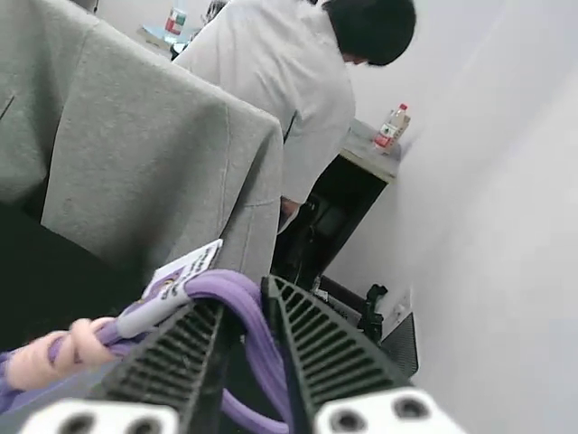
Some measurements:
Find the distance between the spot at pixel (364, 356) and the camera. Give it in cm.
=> 9.1
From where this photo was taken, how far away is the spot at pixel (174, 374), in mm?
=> 87
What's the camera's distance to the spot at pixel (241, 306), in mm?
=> 113
